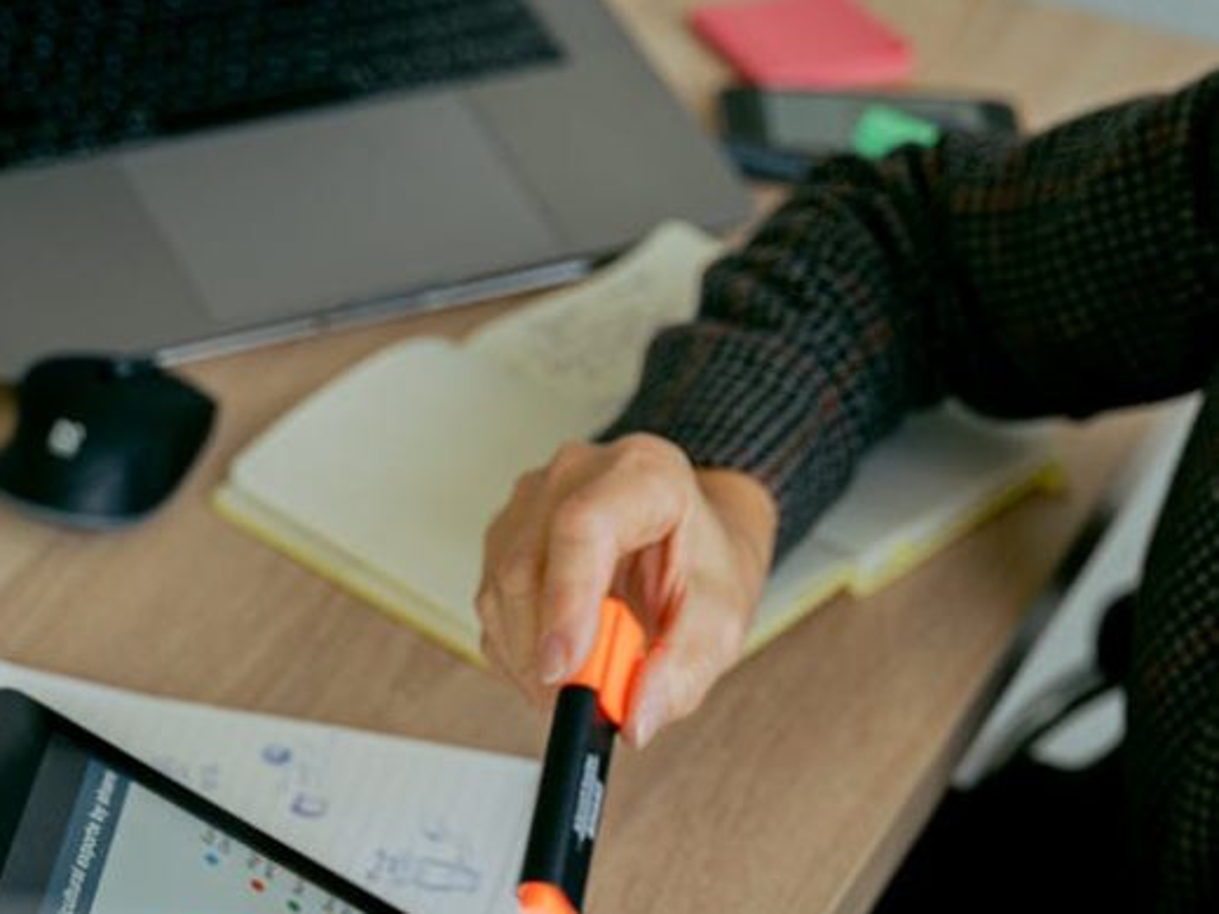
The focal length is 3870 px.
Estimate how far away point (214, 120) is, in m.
1.266
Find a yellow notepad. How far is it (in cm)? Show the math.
Location: (545, 387)
Edges: (242, 453), (1056, 460)
Size in pixels = √((1056 - 242)² + (460 - 453)²) = 814 px
Physical size ≈ 25.0 cm
Distance = focal length × physical size / size in pixels = 3870 × 25.0 / 814 = 118.9 cm
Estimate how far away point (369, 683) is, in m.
1.107
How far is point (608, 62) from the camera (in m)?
1.322
